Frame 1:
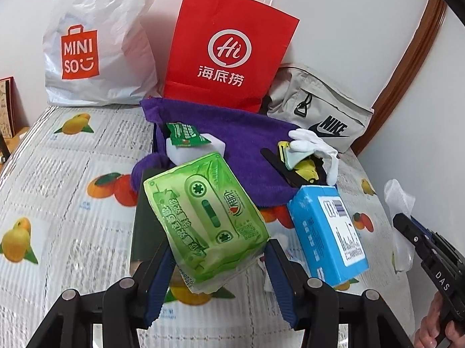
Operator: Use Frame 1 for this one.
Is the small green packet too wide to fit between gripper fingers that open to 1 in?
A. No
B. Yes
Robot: B
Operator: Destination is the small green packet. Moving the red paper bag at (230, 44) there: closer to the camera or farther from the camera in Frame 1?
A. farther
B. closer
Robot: B
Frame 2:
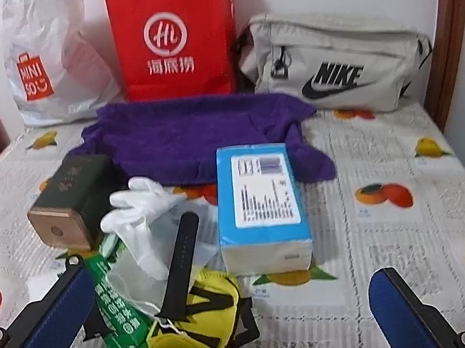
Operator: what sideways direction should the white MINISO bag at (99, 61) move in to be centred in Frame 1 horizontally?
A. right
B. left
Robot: A
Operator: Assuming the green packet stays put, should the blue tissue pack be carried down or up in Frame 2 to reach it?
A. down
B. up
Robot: A
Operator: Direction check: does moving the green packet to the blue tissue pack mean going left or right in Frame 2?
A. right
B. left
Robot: A
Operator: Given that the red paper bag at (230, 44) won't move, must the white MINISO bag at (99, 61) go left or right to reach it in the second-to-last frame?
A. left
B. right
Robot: B
